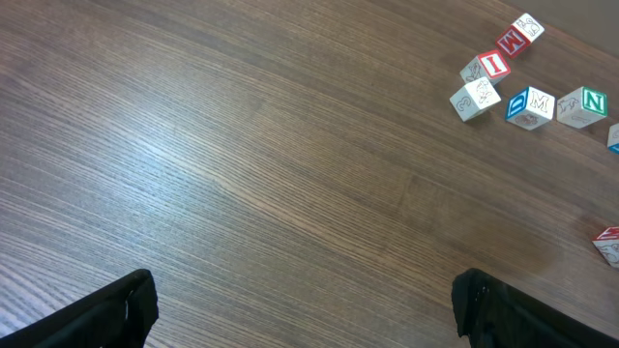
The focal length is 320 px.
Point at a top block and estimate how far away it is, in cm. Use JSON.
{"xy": [525, 30], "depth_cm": 35.3}
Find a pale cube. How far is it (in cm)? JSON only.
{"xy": [476, 97], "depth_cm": 31.5}
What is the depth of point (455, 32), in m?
0.377
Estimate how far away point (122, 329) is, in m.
0.080
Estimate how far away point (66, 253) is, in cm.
24.5
